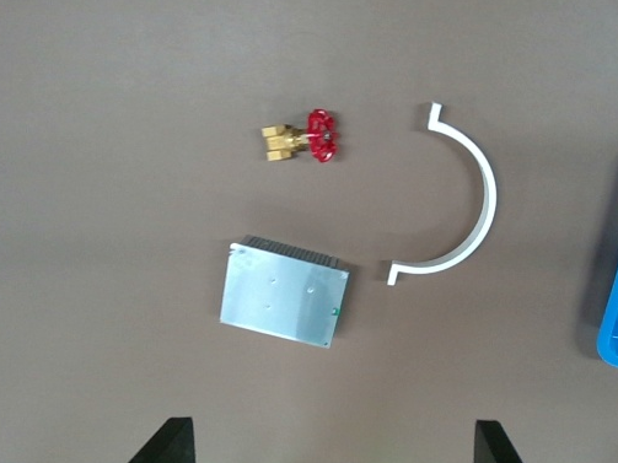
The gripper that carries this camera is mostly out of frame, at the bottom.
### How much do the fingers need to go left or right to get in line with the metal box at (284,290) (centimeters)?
7.8 centimeters left

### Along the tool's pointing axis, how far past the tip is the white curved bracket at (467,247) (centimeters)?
35.7 centimeters

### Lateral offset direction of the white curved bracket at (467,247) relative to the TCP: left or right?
right

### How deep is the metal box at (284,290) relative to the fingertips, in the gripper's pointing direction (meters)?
0.363 meters

